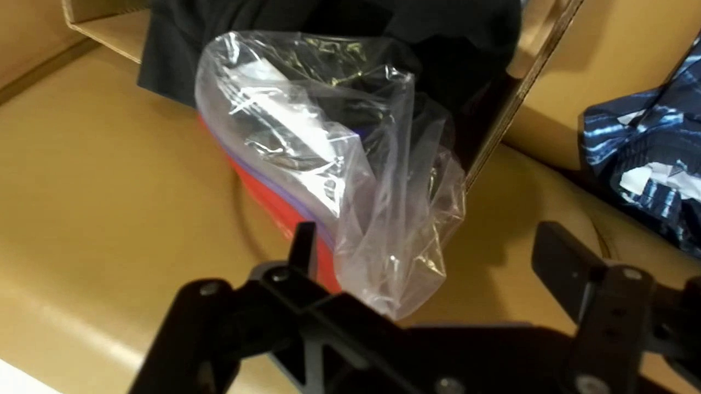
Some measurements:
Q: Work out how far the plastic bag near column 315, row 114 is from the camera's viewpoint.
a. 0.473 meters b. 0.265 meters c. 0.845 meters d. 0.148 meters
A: b
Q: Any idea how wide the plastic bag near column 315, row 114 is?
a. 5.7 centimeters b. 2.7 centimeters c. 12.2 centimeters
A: c
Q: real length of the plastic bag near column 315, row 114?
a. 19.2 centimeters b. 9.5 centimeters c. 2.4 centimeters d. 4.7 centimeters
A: a
